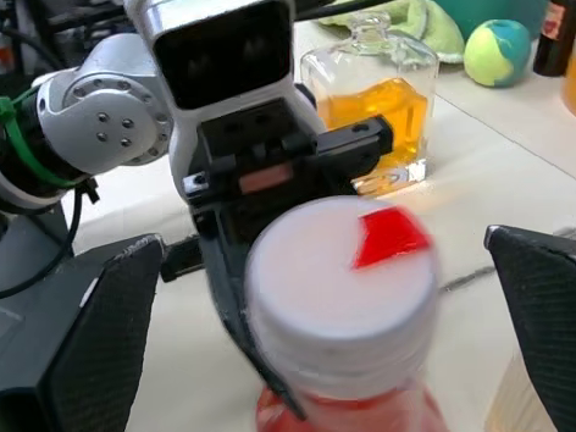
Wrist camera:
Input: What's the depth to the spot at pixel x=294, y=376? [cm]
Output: 8.1cm
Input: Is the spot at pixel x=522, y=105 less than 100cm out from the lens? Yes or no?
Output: yes
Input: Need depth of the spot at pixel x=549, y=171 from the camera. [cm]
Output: 40.7cm
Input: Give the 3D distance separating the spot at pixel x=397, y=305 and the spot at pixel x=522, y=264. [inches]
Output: 1.2in
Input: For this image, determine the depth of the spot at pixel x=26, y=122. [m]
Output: 0.242m
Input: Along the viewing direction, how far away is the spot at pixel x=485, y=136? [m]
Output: 0.450m
